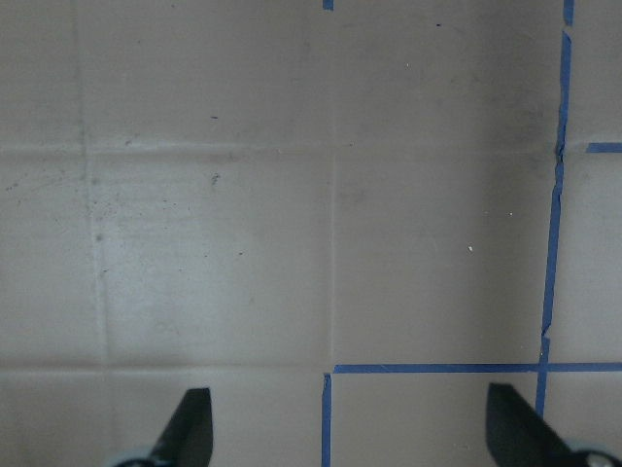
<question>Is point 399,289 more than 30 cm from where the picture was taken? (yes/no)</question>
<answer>Yes.</answer>
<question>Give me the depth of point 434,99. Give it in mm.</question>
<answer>I'd say 456 mm.</answer>
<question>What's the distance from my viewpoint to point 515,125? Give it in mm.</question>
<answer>Close to 460 mm.</answer>
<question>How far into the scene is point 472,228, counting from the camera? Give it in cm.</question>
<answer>Estimated at 47.7 cm.</answer>
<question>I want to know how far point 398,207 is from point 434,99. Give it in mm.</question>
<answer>Estimated: 114 mm.</answer>
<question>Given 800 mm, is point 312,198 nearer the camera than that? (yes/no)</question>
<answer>Yes.</answer>
